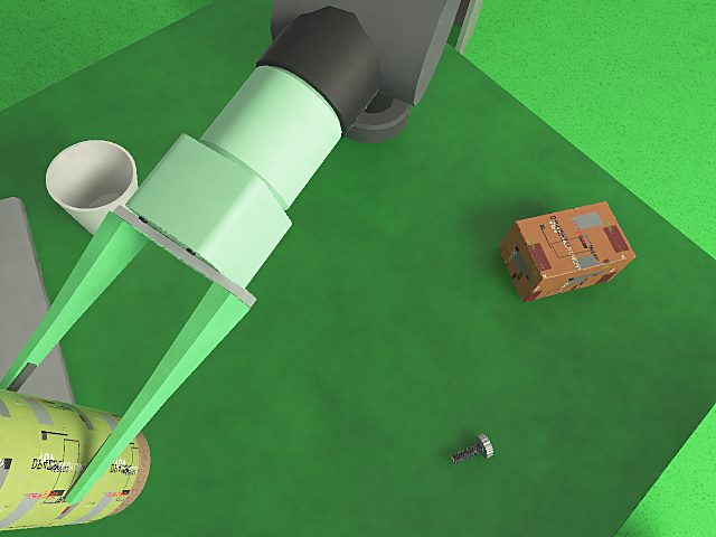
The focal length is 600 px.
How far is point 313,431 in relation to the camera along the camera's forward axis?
61.2 cm

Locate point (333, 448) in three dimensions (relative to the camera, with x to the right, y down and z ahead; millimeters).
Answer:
(-24, 180, 607)

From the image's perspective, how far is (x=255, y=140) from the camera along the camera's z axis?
1.000 feet

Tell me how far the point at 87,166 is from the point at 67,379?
0.232 meters

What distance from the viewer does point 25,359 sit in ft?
1.020

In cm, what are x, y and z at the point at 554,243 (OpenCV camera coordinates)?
(21.6, -2.8, 66.5)

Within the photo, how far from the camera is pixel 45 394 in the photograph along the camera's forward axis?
59.1 centimetres

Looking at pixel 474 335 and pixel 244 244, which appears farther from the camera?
pixel 474 335

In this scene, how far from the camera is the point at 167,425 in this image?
601 mm

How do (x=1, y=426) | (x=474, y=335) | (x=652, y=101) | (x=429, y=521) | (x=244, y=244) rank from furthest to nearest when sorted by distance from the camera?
(x=652, y=101)
(x=474, y=335)
(x=429, y=521)
(x=244, y=244)
(x=1, y=426)

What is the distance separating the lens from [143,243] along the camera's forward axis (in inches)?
13.45

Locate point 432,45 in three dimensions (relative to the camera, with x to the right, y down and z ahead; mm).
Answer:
(40, -121, 327)

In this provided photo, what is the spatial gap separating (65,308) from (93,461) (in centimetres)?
8.1

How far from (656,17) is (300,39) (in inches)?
86.26

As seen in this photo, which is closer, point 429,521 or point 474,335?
point 429,521

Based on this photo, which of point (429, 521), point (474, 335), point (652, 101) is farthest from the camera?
point (652, 101)

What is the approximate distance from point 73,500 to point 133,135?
56.0cm

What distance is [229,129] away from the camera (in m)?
0.308

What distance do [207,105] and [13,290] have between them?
323mm

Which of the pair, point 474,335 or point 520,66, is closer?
point 474,335

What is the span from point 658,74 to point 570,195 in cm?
147.6

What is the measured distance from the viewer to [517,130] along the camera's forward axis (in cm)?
81.7

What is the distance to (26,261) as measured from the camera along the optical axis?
651mm
